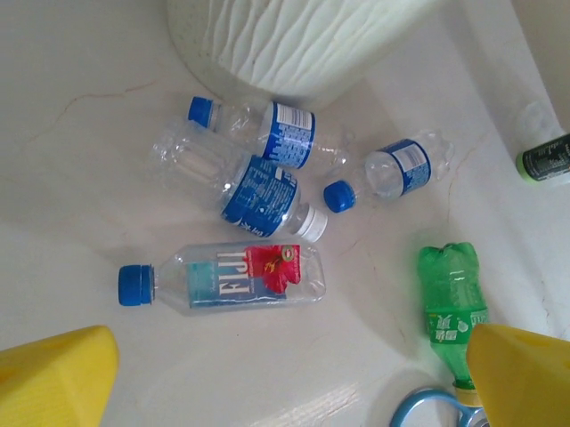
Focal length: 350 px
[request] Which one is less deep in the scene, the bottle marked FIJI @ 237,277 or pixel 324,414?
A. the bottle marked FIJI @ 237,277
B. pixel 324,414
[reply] A
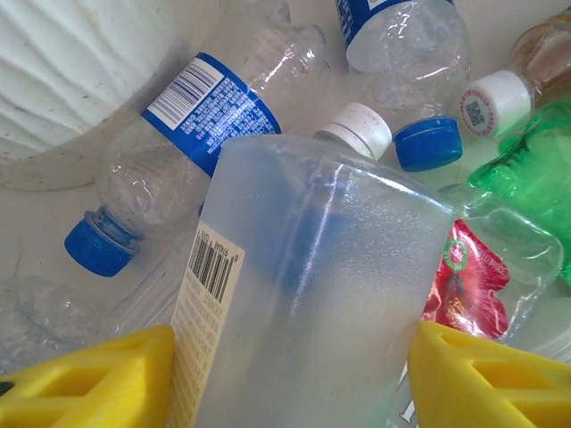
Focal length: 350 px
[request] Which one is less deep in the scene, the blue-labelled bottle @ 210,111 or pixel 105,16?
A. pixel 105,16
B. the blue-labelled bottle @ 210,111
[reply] A
